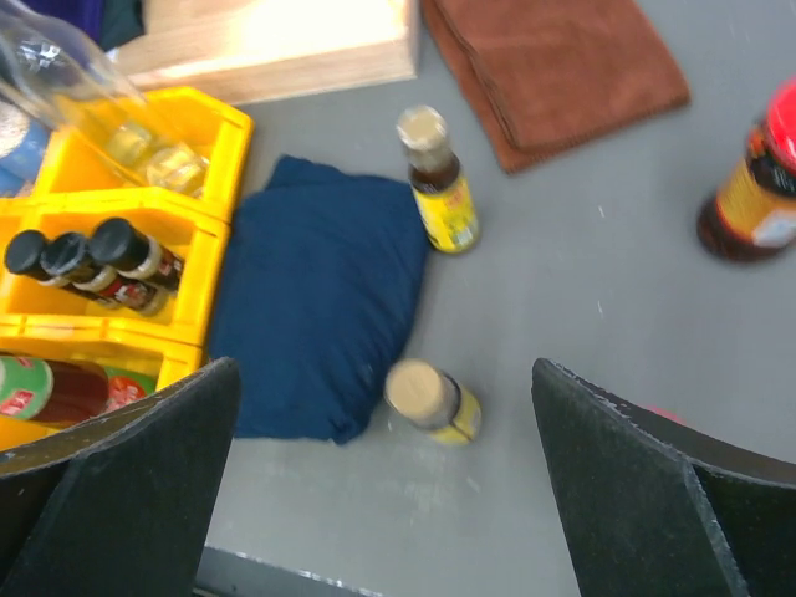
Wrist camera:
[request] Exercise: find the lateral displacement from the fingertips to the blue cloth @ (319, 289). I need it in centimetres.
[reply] That's 6.0 cm left.
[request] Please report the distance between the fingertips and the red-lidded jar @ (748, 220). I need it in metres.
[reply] About 0.297 m from the red-lidded jar @ (748, 220).
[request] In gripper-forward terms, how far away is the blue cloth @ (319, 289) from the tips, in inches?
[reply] 7.3 in.
